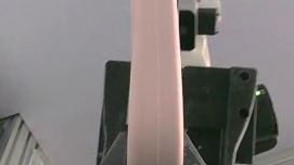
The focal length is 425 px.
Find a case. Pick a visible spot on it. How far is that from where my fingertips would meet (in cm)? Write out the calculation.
Where the fingertips would meet: at (153, 140), depth ≈ 14.9 cm
Case: at (157, 97), depth ≈ 10.1 cm
Forward = object depth - fingertip depth = 10.1 - 14.9 = -4.8 cm
Right of the fingertips ≈ 0.2 cm
Down from the fingertips ≈ -1.6 cm
Straight-line distance = √(forward² + right² + down²) = √((-4.8)² + 0.2² + (-1.6)²) = 5.1 cm
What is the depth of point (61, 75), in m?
0.771
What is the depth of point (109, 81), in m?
0.343
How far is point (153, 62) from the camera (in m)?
0.108
